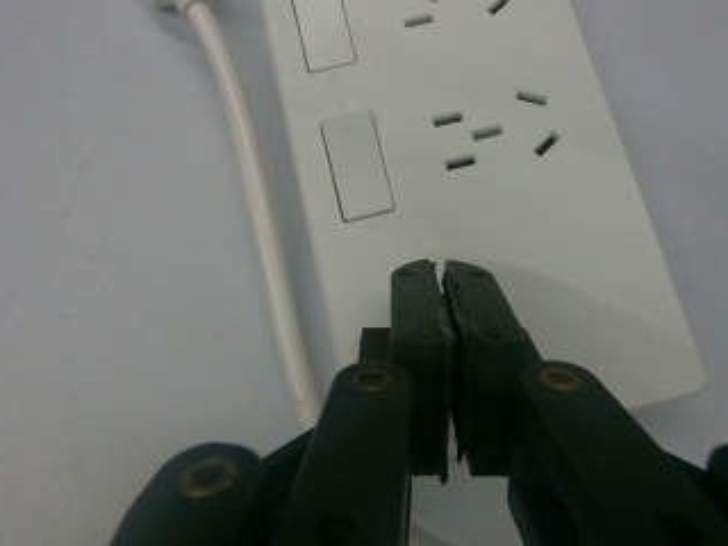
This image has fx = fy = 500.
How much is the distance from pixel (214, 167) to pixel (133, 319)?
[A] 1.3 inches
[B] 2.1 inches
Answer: [B]
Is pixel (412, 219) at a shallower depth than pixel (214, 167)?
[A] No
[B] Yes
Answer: [B]
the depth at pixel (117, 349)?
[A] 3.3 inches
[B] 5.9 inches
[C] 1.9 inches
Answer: [B]
